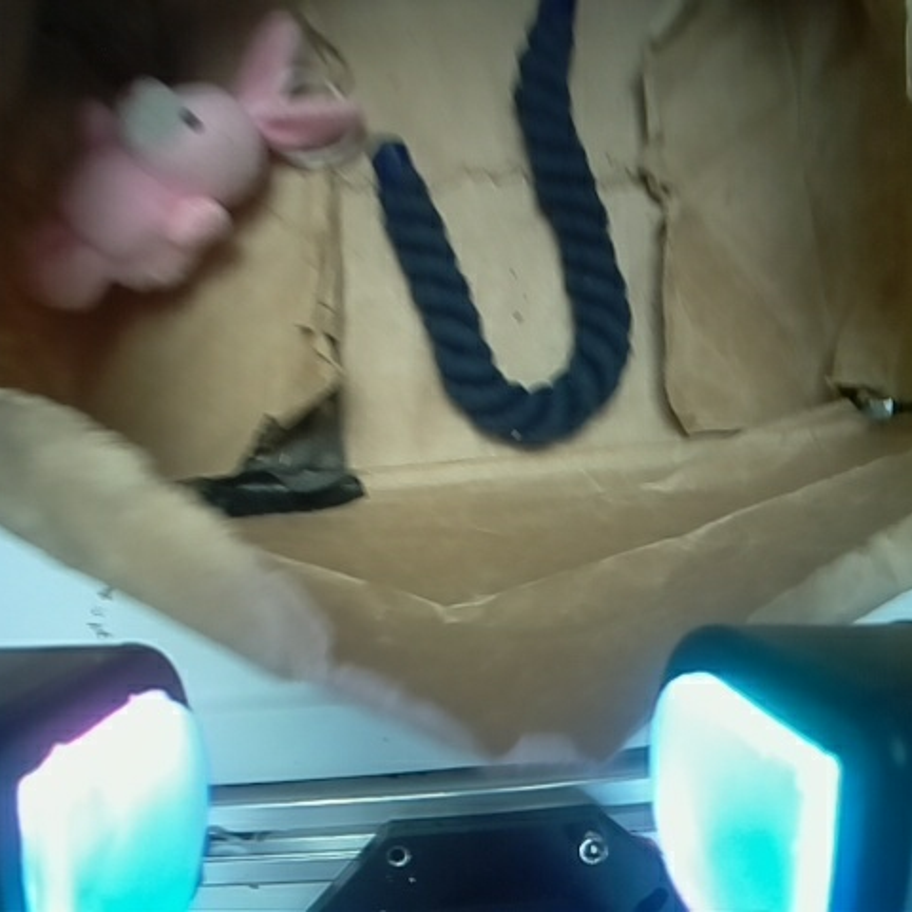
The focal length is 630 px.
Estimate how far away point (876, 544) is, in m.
0.075
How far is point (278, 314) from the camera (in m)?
0.195
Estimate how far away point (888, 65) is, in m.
0.168
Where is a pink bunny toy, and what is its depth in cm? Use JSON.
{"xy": [175, 156], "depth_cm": 16.8}
